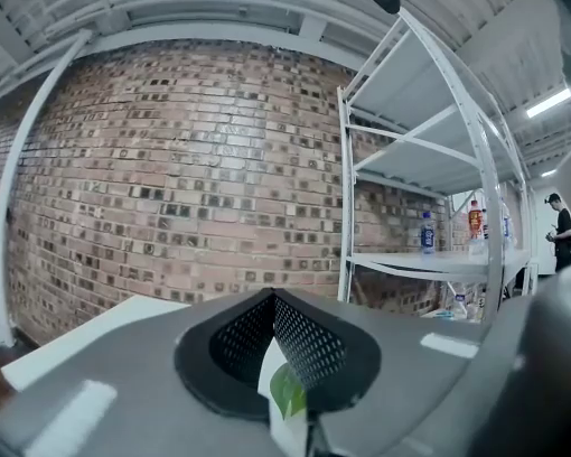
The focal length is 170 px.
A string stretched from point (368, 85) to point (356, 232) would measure 773 millimetres.
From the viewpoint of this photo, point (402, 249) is 917 millimetres away.
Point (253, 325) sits 88 millimetres from the camera.
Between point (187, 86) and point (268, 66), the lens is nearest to point (187, 86).
